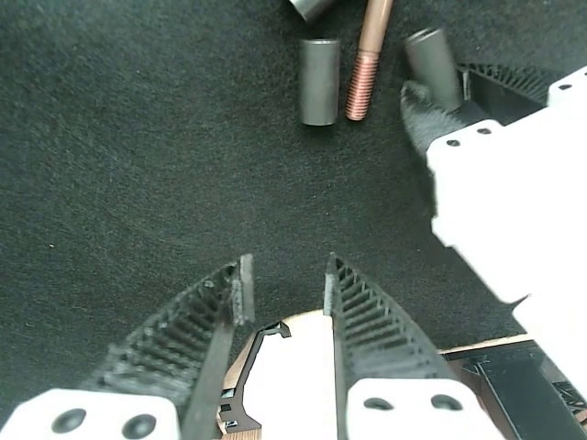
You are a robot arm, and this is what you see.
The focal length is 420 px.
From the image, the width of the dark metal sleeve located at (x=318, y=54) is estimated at 1.6 centimeters.
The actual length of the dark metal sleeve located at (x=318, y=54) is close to 3.4 centimeters.
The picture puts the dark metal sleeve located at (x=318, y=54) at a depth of 16.3 centimeters.
